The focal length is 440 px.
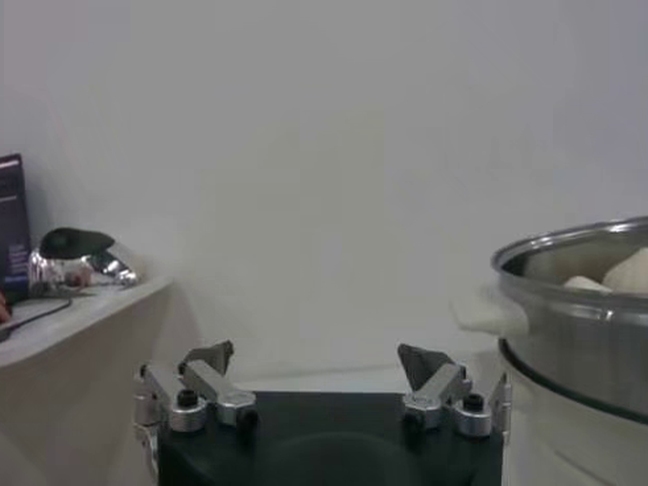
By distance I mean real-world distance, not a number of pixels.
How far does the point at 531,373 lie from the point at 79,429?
0.88m

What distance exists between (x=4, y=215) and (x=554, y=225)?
94.6cm

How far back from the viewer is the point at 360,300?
719 millimetres

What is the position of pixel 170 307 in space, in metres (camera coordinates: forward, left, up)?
(0.772, 0.279, -0.116)

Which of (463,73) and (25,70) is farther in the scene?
(25,70)

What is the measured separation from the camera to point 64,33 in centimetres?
74.7

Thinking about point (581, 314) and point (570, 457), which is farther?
point (570, 457)

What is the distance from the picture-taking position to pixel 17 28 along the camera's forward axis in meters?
0.76

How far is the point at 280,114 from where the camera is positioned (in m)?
0.70

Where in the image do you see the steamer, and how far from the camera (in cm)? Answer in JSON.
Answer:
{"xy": [616, 330], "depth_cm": 24.6}

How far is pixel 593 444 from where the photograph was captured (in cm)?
27.7

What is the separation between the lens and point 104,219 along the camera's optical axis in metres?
0.77

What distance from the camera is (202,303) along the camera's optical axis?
76.2 centimetres

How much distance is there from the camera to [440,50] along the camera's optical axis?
2.158 ft

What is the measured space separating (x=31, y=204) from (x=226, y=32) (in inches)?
19.29

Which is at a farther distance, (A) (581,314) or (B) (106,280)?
(B) (106,280)

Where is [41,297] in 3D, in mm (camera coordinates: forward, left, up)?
(697, 474, -92)

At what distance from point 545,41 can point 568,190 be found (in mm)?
216
